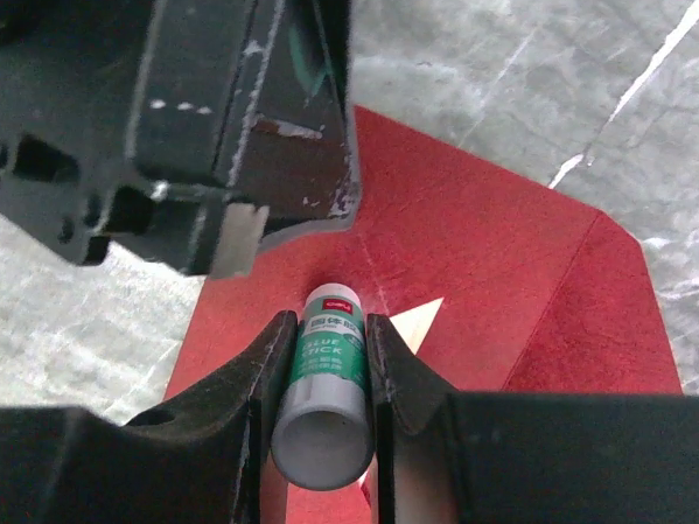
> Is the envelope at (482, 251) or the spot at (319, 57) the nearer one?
the spot at (319, 57)
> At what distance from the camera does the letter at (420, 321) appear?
170 millimeters
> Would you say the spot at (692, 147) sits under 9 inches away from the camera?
yes
